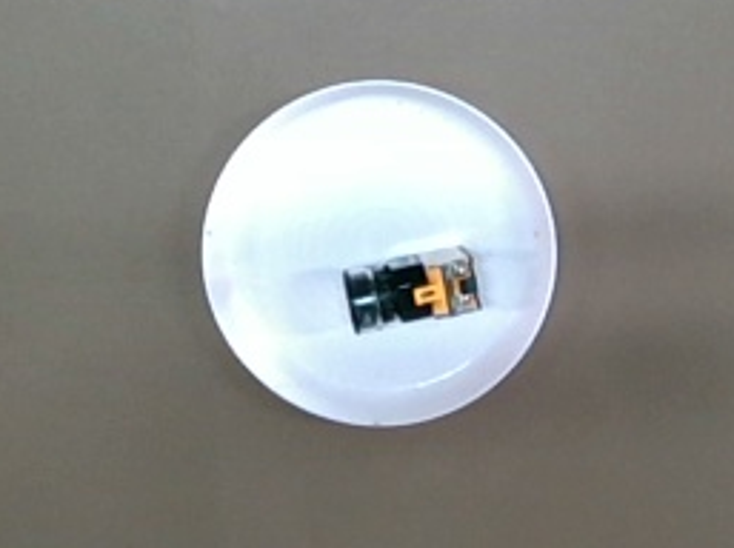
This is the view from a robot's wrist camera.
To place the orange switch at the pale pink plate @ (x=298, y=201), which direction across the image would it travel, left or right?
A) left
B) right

A

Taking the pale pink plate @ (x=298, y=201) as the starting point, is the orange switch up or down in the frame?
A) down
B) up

A

